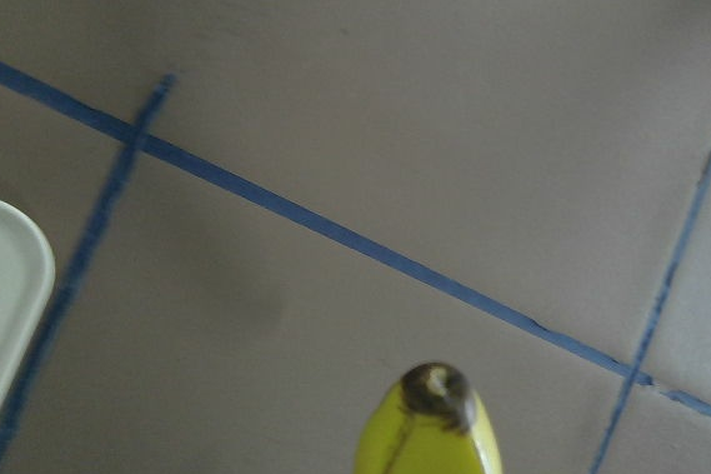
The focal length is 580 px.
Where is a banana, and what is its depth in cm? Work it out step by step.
Position in the image: (427, 463)
Edge pixels: (360, 440), (495, 440)
Size in the image = 495 - 360 = 135 px
Physical size ~ 3.6 cm
Distance from the camera = focal length * physical size / size in the image = 580 * 3.6 / 135 = 15.5 cm
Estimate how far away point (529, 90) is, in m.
0.402
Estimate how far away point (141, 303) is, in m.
0.319
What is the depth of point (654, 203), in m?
0.458
